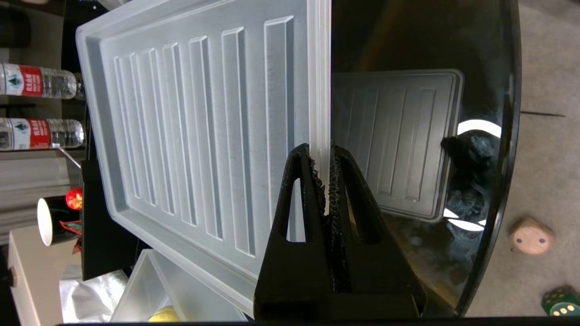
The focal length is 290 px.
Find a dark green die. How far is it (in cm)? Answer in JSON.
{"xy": [562, 302], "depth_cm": 47.2}
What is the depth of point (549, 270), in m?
0.479
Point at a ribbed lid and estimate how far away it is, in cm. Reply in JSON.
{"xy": [190, 131], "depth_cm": 22.1}
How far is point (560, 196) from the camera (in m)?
0.464
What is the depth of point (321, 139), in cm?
13.1
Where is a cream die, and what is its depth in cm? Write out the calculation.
Pixel: (530, 236)
Endpoints: (523, 252), (540, 221)
Apparent size = √((540 - 523)² + (252 - 221)²) = 35 px
Actual size ≈ 5.8 cm
Depth = focal length · actual size / apparent size = 290 · 5.8 / 35 = 48.1 cm
